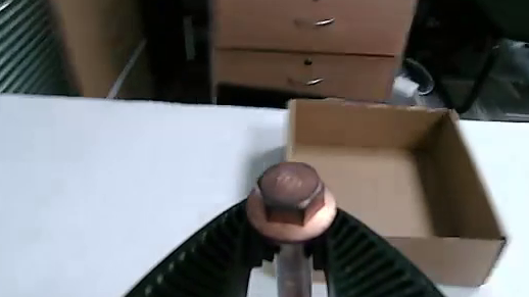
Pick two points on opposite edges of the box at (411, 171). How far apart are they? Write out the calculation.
Actual size ≈ 19.9 cm
Opposite edges: (320, 100), (505, 244)
Size in pixels = √((505 − 320)² + (244 − 100)²) = 234 px
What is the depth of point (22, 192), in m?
0.374
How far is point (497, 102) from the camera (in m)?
1.953
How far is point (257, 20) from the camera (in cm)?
124.0
